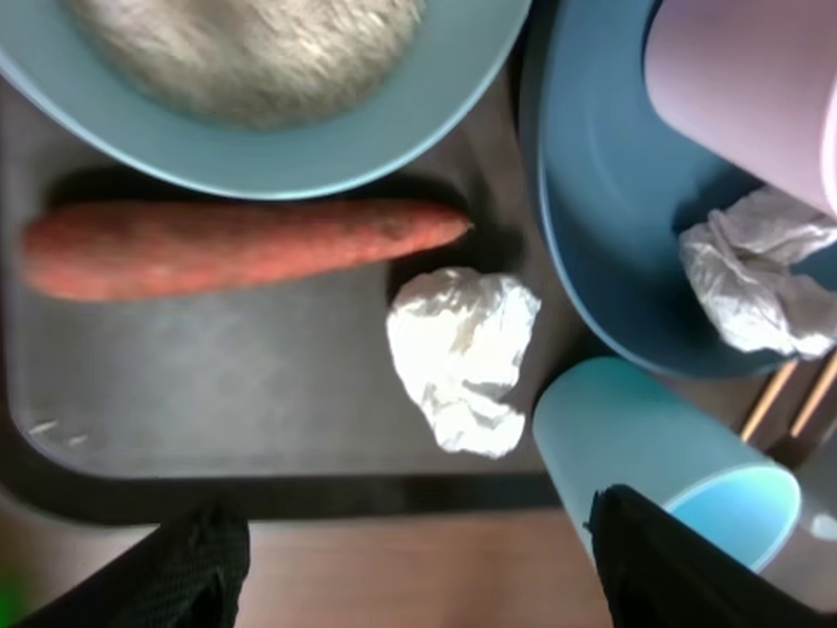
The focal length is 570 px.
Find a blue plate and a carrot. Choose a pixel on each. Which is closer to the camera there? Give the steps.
Blue plate: at (626, 180), depth ≈ 21.3 cm
Carrot: at (122, 250), depth ≈ 15.1 cm
Depths: 15.1 < 21.3
Closer: carrot
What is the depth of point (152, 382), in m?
0.199
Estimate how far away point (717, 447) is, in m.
0.190
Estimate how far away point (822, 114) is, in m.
0.119
